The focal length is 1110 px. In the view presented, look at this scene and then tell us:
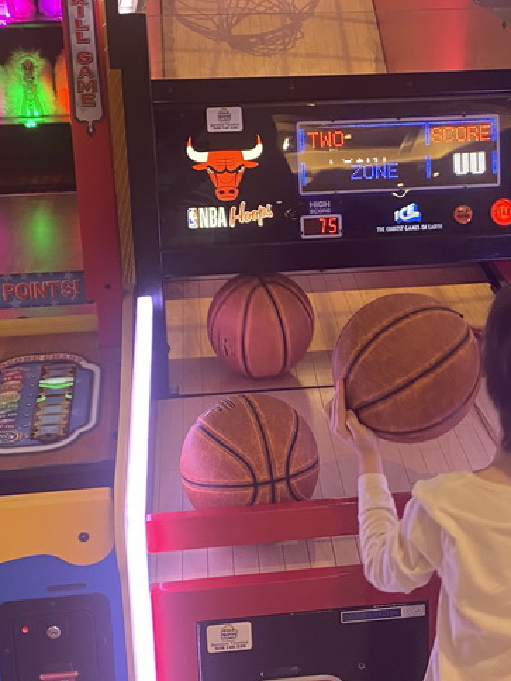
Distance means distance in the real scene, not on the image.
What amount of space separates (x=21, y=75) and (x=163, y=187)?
2796mm

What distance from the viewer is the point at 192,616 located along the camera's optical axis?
6.30 feet

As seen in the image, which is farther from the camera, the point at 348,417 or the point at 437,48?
the point at 437,48

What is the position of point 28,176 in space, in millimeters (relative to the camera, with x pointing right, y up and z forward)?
(-959, 701, 4783)

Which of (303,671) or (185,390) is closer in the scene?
(303,671)

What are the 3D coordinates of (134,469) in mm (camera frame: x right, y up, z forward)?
(-202, -216, 1916)

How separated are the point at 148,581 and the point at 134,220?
71 centimetres

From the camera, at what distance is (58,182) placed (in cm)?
474

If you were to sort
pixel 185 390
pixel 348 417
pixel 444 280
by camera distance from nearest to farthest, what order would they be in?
pixel 348 417 < pixel 185 390 < pixel 444 280

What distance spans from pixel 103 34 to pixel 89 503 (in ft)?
3.33

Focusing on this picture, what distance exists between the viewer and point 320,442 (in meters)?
2.23

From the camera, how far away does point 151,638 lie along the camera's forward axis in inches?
75.9

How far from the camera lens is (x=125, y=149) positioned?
7.52 feet

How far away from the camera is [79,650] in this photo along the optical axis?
2131mm

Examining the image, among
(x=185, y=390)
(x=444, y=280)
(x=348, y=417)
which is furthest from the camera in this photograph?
(x=444, y=280)

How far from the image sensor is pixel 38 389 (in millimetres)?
2455

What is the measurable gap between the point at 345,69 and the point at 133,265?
1.06 meters

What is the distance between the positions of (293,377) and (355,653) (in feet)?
2.25

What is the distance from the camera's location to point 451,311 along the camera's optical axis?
2.05m

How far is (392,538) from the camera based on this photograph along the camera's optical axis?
1641 millimetres

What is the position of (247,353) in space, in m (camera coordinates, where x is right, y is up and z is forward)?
(-0.02, -0.03, 2.41)

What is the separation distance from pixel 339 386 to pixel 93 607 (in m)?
0.62

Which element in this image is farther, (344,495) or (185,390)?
(185,390)
